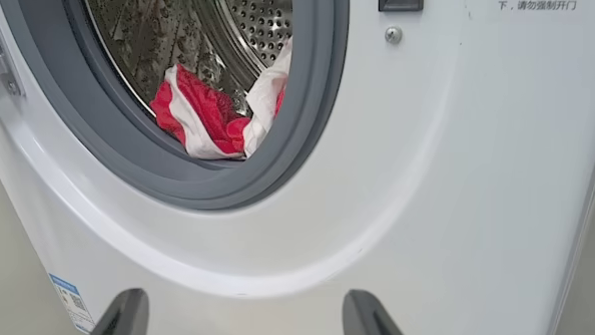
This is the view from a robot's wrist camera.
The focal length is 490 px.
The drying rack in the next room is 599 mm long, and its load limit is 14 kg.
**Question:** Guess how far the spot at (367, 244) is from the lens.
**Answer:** That's 326 mm.

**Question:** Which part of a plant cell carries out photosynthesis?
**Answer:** The chloroplast

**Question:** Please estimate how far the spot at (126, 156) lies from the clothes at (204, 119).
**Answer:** ~84 mm

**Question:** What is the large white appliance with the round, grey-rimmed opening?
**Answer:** It is a front-loading washing machine.

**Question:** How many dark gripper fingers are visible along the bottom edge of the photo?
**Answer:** Two

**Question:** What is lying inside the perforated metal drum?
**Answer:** A red and white cloth

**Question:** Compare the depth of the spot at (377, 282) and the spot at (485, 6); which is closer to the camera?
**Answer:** Going with the spot at (485, 6).

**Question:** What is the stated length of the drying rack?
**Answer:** The drying rack is stated to be 599 mm long.

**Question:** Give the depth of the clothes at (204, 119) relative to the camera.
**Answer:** It's roughly 476 mm from the lens.

